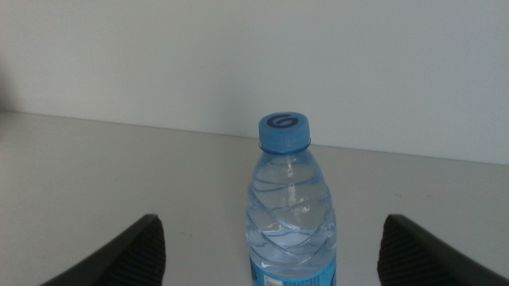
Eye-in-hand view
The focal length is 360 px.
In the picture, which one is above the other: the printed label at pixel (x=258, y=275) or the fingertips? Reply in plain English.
The fingertips appear above the printed label at pixel (x=258, y=275) in the picture.
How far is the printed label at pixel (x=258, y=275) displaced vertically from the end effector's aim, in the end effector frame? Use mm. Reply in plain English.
A correction of 110 mm down.
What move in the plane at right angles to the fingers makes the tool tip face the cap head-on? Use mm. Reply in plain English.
11 mm right and 9 mm up, roughly.
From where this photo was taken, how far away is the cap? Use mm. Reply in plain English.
I'd say 211 mm.
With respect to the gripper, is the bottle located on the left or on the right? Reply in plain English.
The answer is right.
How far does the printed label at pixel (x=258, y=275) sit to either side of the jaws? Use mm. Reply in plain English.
That's 2 mm left.
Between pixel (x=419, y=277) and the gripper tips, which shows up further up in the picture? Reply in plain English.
In the picture, the gripper tips appear further up.
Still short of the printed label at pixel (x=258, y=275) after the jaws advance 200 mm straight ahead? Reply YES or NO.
NO
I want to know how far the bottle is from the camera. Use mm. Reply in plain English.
It's roughly 233 mm from the lens.
